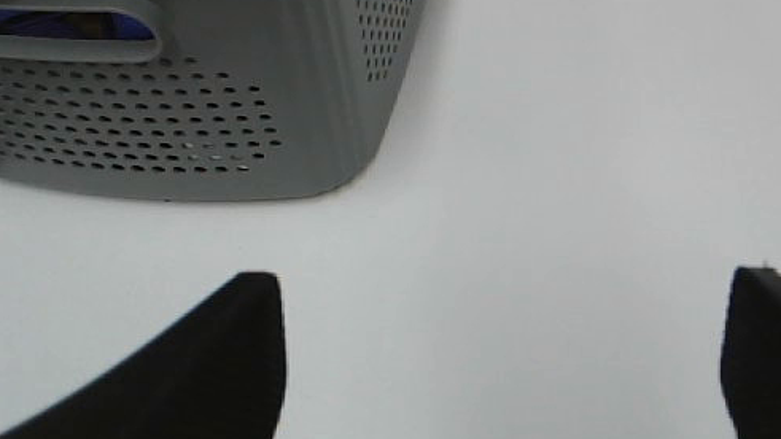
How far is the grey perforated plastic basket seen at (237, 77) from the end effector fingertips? 0.252 m
